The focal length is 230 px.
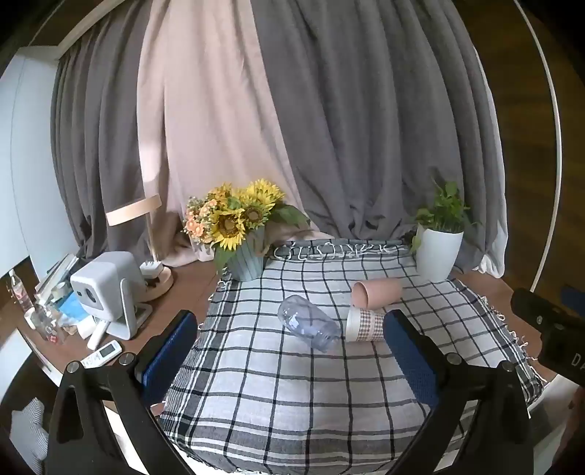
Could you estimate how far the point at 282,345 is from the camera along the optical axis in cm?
41.7

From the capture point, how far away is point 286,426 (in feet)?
0.847

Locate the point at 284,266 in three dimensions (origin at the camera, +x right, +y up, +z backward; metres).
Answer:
(-0.019, -0.058, -0.706)

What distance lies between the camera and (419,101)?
0.471 m

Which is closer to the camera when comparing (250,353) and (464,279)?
(250,353)

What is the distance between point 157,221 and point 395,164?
0.818 metres

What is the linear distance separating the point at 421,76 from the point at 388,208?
43.7 cm

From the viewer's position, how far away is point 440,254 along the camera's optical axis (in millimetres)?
507

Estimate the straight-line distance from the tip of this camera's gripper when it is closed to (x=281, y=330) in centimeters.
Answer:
35.2

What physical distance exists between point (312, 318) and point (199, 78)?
0.726 meters

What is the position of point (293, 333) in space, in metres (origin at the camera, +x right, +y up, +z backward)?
(0.006, -0.178, -0.442)

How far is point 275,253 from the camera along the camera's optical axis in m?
0.744

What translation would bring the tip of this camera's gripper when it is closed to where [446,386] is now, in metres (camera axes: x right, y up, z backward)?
(0.052, -0.011, 0.080)

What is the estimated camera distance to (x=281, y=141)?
0.664m

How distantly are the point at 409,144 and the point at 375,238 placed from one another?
0.333 meters

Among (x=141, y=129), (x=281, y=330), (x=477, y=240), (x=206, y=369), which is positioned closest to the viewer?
(x=206, y=369)

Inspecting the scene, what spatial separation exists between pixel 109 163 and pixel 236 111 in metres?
0.518

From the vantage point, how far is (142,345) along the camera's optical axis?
0.410 m

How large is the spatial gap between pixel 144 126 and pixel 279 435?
89.5cm

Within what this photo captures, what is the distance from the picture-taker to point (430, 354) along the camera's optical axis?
0.218 feet

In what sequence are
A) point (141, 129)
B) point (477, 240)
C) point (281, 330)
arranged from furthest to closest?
point (141, 129)
point (477, 240)
point (281, 330)

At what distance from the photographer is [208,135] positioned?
0.581 metres

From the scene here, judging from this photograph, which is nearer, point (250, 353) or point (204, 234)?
point (250, 353)

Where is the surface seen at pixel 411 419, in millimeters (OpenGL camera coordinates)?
(186, -263, -231)

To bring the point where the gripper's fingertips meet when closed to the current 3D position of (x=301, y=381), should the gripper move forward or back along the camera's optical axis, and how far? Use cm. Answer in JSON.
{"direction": "forward", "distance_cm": 20.5}

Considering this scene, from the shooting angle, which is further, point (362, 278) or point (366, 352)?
point (362, 278)

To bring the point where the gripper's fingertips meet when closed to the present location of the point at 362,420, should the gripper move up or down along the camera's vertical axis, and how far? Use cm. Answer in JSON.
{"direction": "down", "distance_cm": 22.4}
